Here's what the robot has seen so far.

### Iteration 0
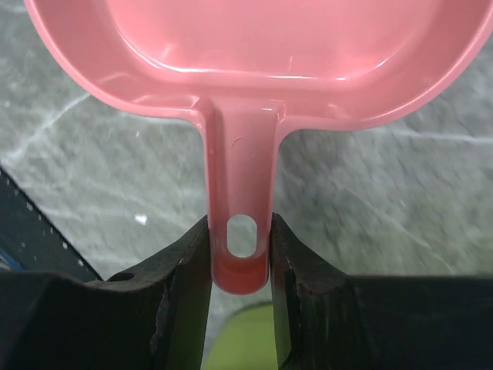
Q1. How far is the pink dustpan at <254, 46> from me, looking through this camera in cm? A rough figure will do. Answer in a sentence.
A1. I'd estimate 11 centimeters.

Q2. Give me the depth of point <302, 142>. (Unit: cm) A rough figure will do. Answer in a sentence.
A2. The camera is 18 centimeters from point <302, 142>.

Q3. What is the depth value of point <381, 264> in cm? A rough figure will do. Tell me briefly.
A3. Around 23 centimeters.


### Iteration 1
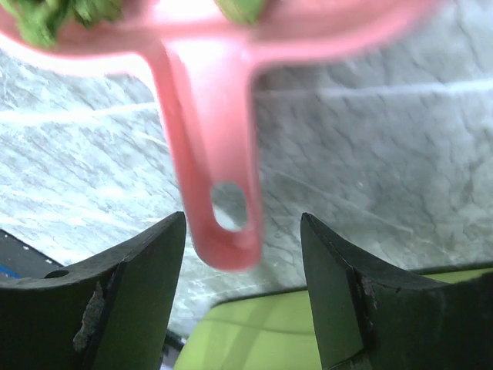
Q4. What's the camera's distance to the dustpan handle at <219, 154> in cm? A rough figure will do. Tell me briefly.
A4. Looks like 12 centimeters.

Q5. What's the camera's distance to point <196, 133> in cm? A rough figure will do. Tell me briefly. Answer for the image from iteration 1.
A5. Approximately 12 centimeters.


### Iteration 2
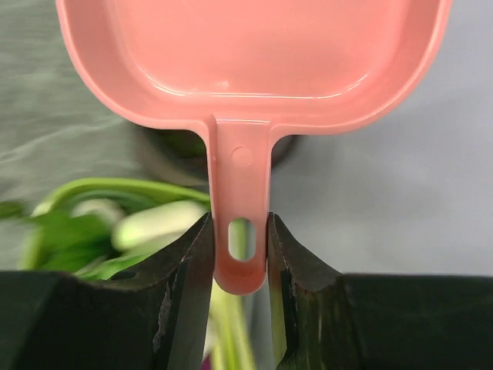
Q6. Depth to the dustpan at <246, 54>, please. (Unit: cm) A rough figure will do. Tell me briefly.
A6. 13 centimeters from the camera.


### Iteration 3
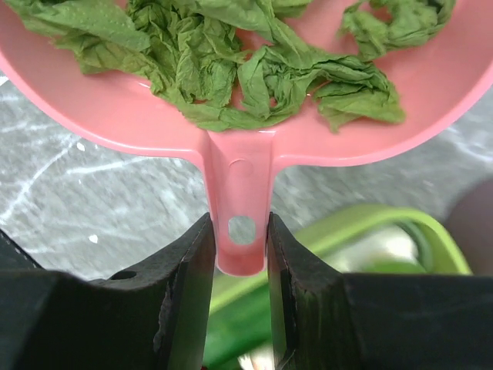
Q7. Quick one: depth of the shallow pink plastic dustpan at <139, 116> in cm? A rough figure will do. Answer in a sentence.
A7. It's roughly 11 centimeters from the lens.

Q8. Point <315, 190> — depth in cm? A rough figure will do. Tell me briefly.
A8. 35 centimeters or so.


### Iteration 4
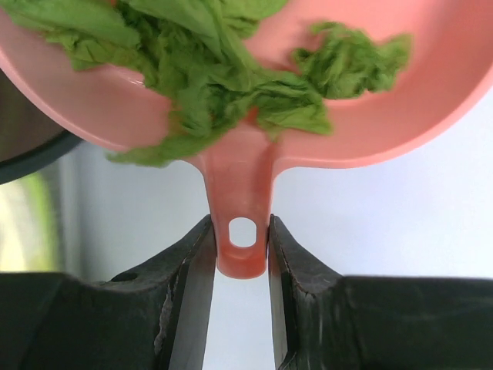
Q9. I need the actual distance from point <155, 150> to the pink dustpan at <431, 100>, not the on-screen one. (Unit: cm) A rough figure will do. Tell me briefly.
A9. Straight line: 9 centimeters.

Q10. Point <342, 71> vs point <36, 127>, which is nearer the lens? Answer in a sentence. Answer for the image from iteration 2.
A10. That would be point <342, 71>.

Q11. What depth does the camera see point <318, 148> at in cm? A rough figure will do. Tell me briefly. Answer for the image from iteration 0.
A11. 18 centimeters from the camera.

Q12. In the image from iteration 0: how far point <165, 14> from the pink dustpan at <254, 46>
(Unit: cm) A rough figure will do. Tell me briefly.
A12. approx 4 centimeters

